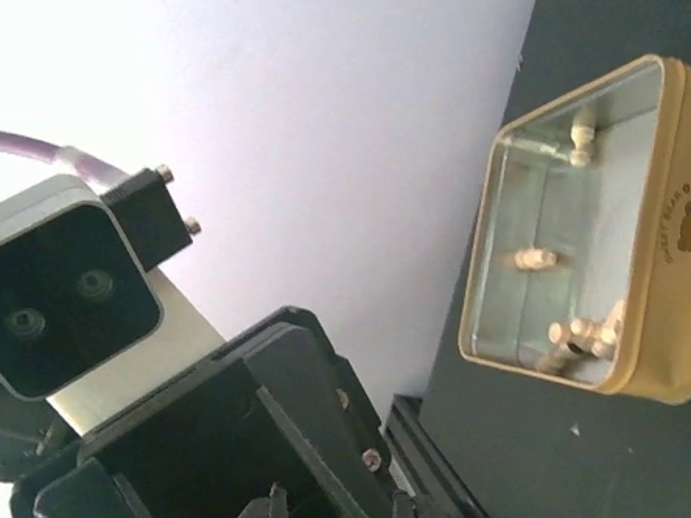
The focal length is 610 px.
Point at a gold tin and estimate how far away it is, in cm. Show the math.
Location: (615, 181)
Edges: (576, 387), (634, 62)
Size in the image = sqrt((634 - 576)^2 + (387 - 62)^2) = 330 px
Physical size ≈ 20.1 cm
Distance from the camera = focal length * physical size / size in the image = 610 * 20.1 / 330 = 37.2 cm
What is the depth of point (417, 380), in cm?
74.4
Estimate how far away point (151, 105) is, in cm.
61.1
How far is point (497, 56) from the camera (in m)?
0.652
